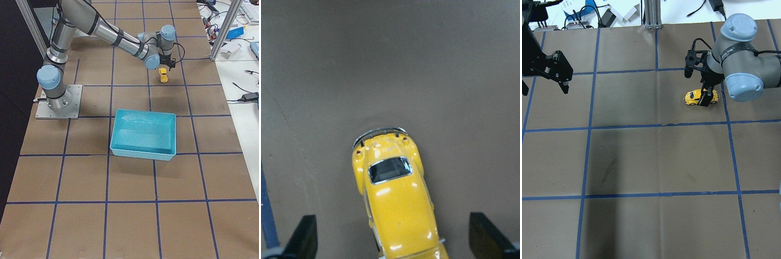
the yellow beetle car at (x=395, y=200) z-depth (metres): 0.15
